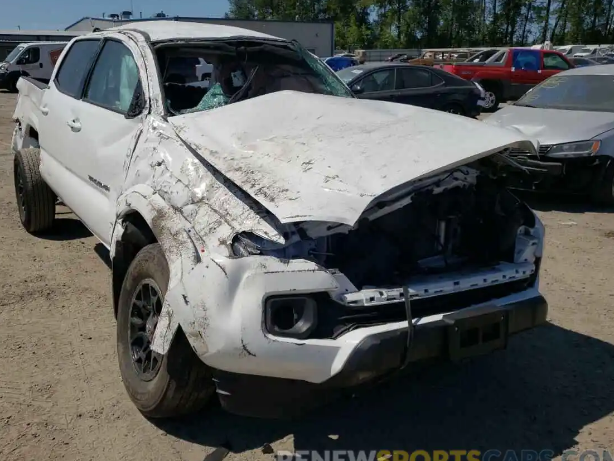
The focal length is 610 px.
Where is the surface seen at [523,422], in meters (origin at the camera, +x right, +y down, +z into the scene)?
(1.07, 0.95, 3.08)

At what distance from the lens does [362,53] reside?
40.8 meters

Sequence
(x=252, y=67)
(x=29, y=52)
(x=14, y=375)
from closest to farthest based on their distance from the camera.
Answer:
(x=14, y=375) < (x=252, y=67) < (x=29, y=52)

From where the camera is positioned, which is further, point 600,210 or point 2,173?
point 2,173

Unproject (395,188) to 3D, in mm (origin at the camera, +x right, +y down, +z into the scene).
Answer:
(363, -174, 2533)

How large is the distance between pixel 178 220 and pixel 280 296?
0.63 m

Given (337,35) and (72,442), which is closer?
(72,442)

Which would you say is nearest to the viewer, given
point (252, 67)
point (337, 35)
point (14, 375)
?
point (14, 375)

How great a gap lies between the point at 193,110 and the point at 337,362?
181cm

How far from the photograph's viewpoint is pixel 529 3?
63.4 m

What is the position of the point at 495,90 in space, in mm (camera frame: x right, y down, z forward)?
(5657, -4215, 18492)

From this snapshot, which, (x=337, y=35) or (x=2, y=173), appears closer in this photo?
(x=2, y=173)

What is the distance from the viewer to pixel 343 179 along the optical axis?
8.20 ft

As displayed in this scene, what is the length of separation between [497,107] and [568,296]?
1542cm

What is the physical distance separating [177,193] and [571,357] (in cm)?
255

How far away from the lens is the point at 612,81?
8.07 meters

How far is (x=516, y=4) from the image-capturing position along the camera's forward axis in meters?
63.9

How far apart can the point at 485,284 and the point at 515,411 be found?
2.51ft

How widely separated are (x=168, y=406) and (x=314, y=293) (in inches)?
36.0

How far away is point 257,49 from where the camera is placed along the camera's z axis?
13.8 feet

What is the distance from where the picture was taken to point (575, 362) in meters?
3.67

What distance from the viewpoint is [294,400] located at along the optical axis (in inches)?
97.3

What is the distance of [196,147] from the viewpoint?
2.91m
